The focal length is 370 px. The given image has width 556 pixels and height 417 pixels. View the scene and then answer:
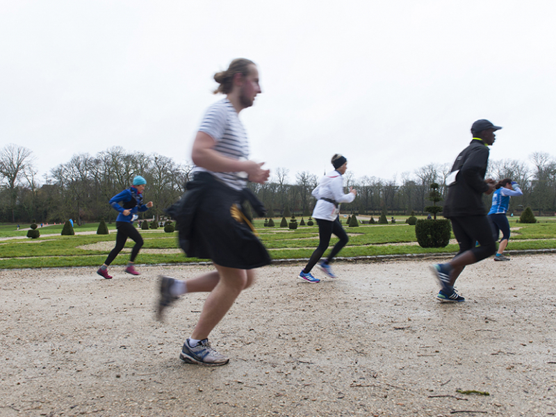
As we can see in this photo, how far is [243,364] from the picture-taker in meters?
2.35

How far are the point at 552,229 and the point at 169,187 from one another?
4493 centimetres

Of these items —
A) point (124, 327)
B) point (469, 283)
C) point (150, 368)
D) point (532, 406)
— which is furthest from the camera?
point (469, 283)

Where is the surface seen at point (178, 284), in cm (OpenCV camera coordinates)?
(-69, 53, 251)

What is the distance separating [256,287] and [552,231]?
16.1 meters

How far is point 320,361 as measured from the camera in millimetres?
2396

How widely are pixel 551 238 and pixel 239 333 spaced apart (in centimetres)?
1300

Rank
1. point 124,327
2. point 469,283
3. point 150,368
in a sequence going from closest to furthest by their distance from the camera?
point 150,368
point 124,327
point 469,283

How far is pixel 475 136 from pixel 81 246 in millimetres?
14719

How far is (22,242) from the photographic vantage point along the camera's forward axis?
648 inches

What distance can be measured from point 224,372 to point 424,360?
4.22ft

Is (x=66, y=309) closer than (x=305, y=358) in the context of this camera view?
No

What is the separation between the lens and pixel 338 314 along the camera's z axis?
140 inches

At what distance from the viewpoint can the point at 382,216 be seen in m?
38.9

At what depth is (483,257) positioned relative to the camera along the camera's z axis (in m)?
3.92

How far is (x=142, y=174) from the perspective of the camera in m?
51.3

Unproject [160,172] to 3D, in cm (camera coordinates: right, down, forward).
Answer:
(-1676, -518, 5132)

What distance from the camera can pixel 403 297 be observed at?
4256 millimetres

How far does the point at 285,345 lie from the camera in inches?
107

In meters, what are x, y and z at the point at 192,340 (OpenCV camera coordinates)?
(-0.55, 0.86, 2.35)

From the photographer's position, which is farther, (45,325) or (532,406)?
(45,325)

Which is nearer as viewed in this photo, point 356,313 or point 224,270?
point 224,270

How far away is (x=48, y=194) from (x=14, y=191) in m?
4.46
